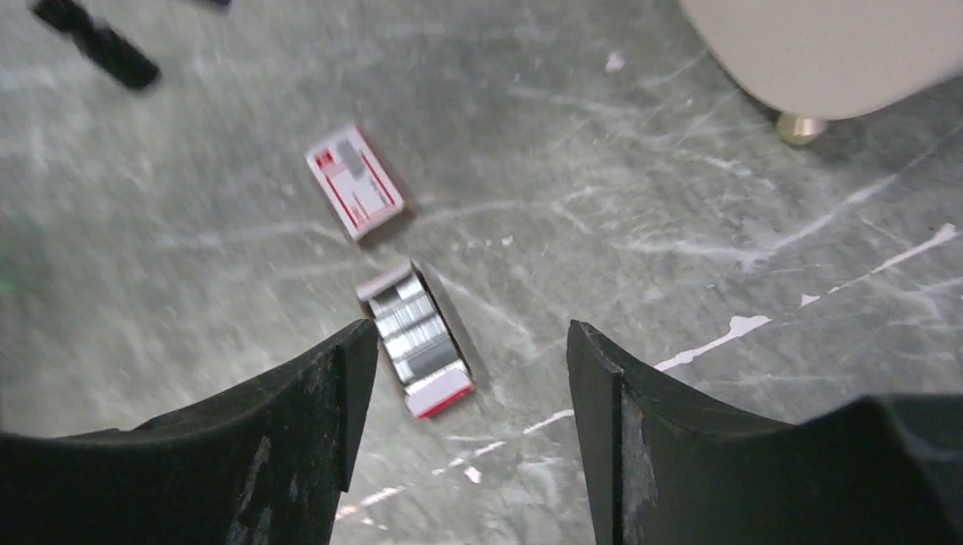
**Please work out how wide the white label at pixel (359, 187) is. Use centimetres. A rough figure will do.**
around 4 centimetres

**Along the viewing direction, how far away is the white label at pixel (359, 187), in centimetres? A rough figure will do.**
around 29 centimetres

